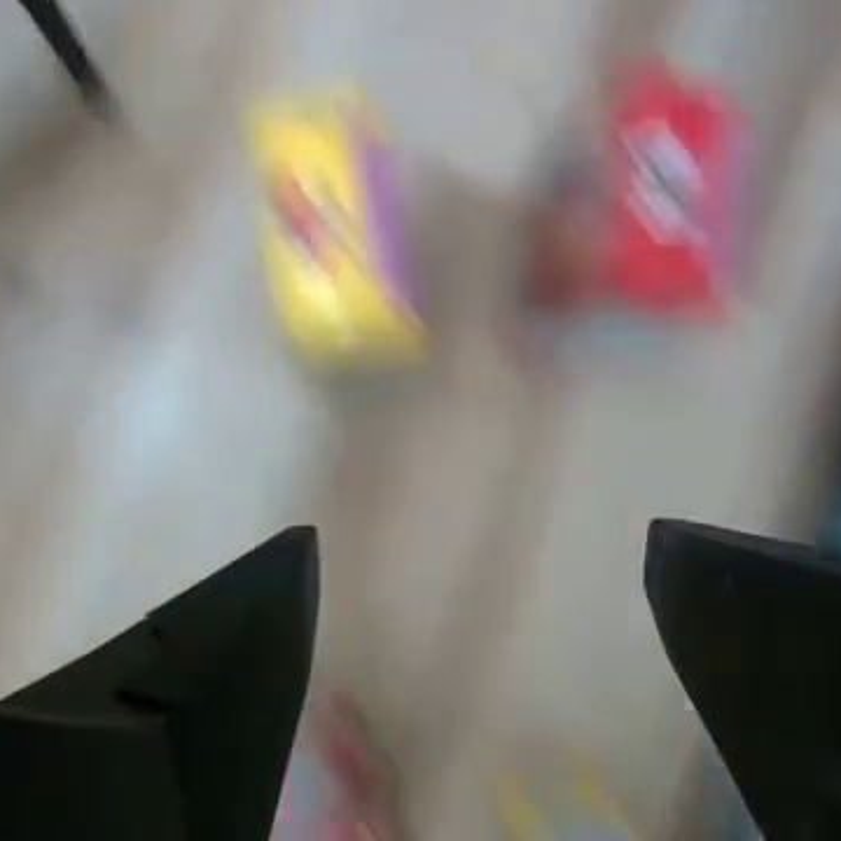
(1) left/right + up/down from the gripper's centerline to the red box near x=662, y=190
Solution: For a straight-on approach to the red box near x=662, y=190, shift the end effector 0.066 m right and 0.045 m up.
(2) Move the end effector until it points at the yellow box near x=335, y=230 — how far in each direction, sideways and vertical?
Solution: To center the yellow box near x=335, y=230 on the tool axis, the gripper moves 0.033 m left and 0.034 m up.
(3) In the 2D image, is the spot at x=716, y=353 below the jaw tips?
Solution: No.
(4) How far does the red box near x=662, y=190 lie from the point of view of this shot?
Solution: The z-distance from the camera to the red box near x=662, y=190 is 0.232 m.
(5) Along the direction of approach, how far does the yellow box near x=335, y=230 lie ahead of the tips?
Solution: Moving straight along its axis, the tool tip reaches the level of the yellow box near x=335, y=230 after 0.132 m.
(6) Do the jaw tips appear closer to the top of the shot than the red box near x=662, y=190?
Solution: No.
